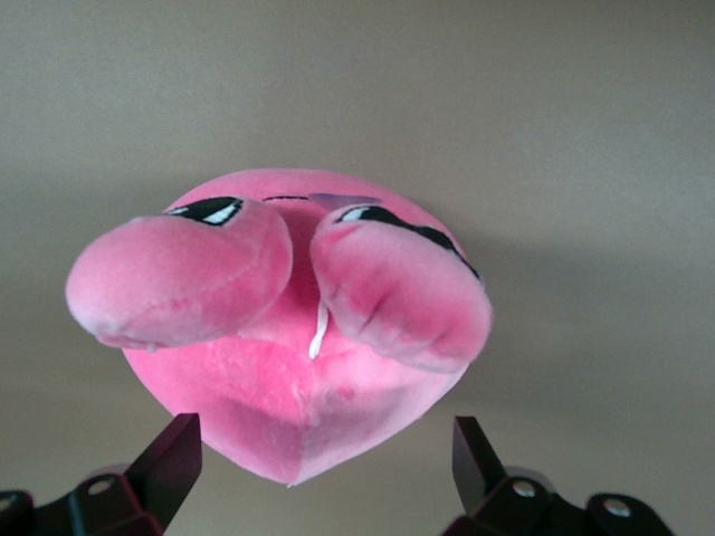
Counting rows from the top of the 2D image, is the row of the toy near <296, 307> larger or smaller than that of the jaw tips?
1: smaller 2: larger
1
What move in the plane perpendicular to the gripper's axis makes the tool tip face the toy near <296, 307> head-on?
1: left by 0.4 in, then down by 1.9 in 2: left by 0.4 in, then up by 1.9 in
2
